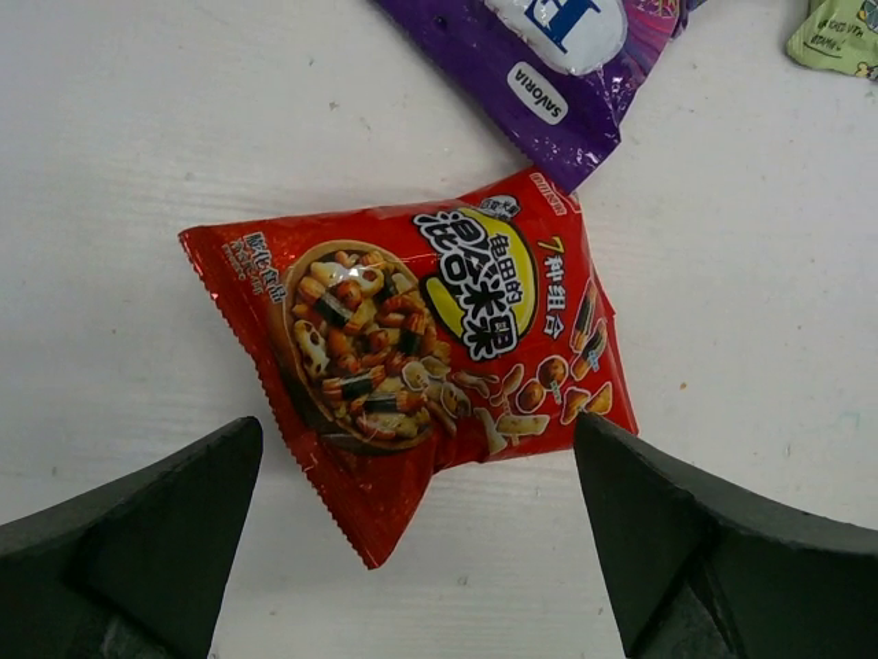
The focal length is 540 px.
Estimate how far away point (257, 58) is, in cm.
18.2
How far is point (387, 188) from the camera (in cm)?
19.6
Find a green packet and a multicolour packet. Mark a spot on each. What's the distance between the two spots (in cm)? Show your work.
Green packet: pixel (837, 40), depth ≈ 22.3 cm
Multicolour packet: pixel (425, 339), depth ≈ 16.5 cm
Difference across the image ≈ 21.2 cm
Depth difference = 22.3 − 16.5 = 5.8 cm
Distance = √(difference across the image² + depth difference²) = √(21.2² + 5.8²) = 22.0 cm
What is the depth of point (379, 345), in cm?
16.2
